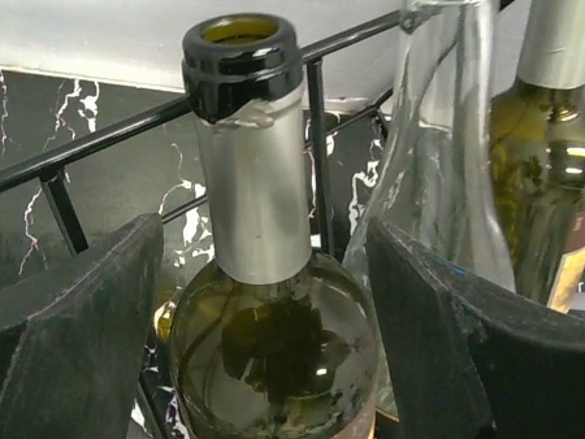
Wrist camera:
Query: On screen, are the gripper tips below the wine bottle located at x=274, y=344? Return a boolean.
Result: False.
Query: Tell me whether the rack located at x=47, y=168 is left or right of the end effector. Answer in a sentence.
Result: In the photo, the rack located at x=47, y=168 is found to the left of the gripper.
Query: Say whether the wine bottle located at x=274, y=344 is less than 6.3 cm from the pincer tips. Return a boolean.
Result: true
